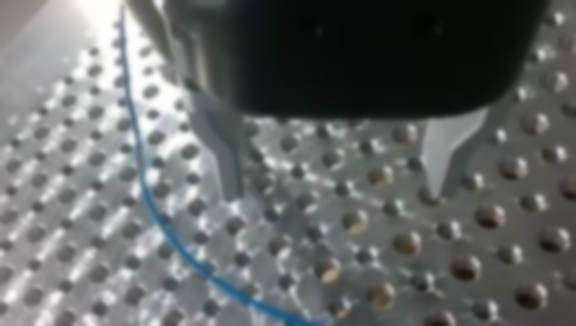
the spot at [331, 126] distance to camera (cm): 22
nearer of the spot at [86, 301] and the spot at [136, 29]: spot at [86, 301]
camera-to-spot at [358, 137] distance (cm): 21
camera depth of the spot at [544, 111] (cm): 19
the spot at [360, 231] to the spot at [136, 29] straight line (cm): 17
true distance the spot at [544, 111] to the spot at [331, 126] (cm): 8
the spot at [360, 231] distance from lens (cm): 19
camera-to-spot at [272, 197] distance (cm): 21
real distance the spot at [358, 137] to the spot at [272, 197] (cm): 4
